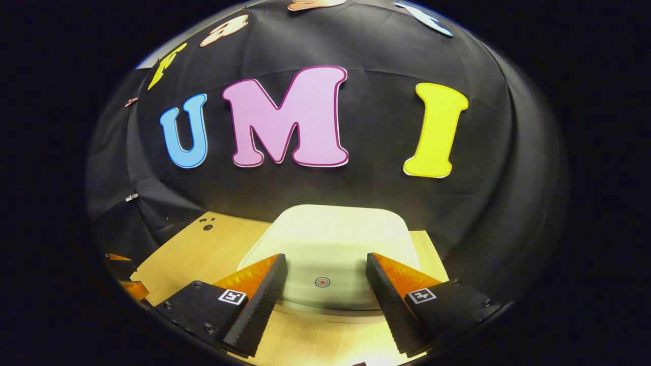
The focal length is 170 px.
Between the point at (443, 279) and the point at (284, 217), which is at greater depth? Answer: the point at (443, 279)
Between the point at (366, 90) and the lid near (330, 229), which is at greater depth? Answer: the point at (366, 90)
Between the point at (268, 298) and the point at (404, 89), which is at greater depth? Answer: the point at (404, 89)
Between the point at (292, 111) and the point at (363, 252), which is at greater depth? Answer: the point at (292, 111)
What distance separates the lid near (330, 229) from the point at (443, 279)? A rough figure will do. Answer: 0.44 m
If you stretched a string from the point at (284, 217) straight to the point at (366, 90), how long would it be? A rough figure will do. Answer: 0.35 m
